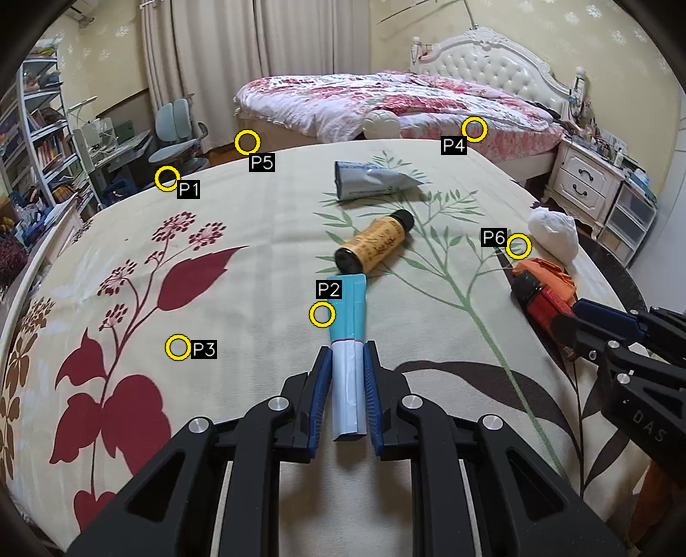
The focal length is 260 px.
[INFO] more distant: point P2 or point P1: Point P1
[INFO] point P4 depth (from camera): 72.3 centimeters
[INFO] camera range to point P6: 19.6 centimeters
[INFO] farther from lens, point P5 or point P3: Point P5
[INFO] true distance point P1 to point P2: 254.2 centimeters
